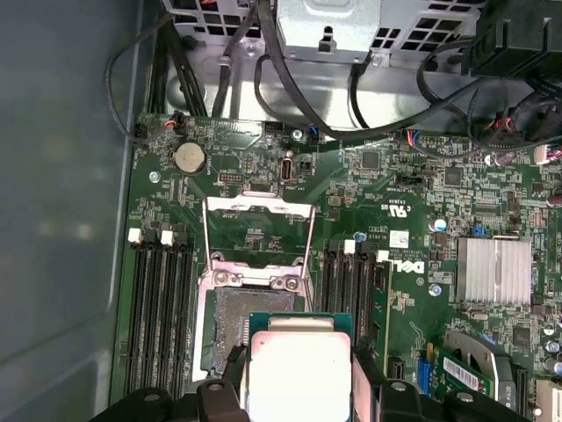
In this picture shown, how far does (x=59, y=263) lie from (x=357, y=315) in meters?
0.177

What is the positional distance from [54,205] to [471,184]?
0.834 feet

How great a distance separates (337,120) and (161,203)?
140 millimetres

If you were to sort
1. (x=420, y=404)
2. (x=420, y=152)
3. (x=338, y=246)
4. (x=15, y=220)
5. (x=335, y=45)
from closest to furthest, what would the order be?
(x=420, y=404)
(x=15, y=220)
(x=335, y=45)
(x=338, y=246)
(x=420, y=152)

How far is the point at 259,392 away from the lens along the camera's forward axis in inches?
5.73

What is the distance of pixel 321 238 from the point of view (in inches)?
9.37

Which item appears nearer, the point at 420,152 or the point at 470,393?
the point at 470,393

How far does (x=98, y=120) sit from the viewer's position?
195mm

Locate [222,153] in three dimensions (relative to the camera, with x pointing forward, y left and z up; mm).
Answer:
(241, 40, 43)

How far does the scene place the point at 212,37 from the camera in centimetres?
25.4

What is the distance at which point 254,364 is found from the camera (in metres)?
0.146

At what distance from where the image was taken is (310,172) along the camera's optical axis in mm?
241

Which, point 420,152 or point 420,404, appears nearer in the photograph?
point 420,404

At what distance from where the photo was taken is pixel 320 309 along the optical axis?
23.3 cm

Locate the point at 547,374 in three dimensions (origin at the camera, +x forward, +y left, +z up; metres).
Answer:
(0.236, -0.183, -0.108)

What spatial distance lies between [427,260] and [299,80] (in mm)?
159

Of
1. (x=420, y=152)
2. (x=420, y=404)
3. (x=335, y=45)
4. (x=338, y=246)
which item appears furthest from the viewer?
(x=420, y=152)

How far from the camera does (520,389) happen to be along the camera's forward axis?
22.8cm

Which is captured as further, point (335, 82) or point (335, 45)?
point (335, 82)

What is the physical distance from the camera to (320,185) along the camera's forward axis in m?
0.241

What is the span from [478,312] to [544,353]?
0.181ft

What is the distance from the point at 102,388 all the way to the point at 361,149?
0.235 m

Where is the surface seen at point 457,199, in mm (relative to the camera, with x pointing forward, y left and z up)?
(242, -124, 12)
